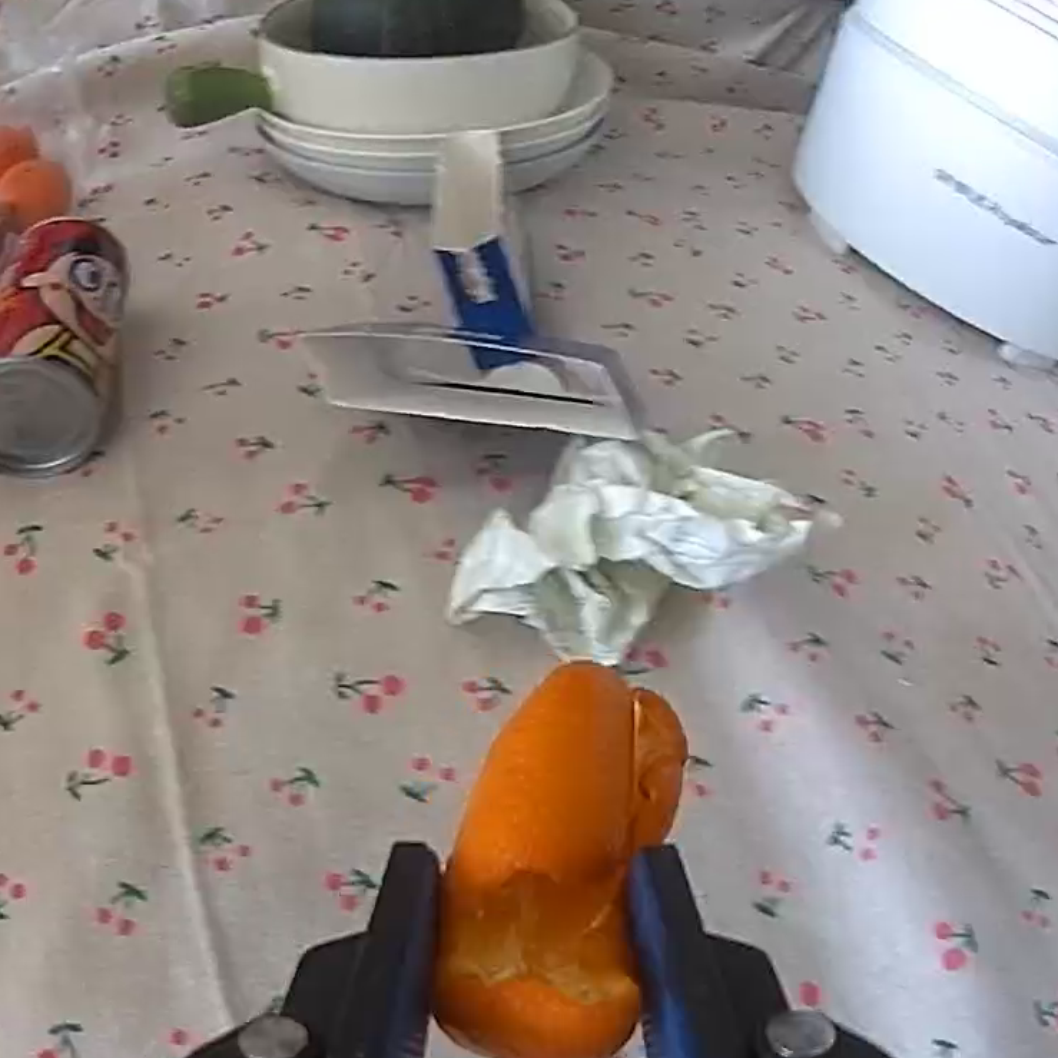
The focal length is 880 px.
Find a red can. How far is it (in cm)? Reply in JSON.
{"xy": [33, 400], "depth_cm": 22.9}
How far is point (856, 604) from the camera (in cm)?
26.6
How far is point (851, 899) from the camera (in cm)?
21.9
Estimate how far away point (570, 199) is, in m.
0.378
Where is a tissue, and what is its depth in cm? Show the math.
Location: (629, 523)
Endpoints: (568, 448), (660, 598)
Span in pixels = √((660 − 568)² + (598 − 448)²) = 176 px
True span ≈ 5.0 cm
Depth = focal length × true span / span in pixels = 880 × 5.0 / 176 = 25.0 cm
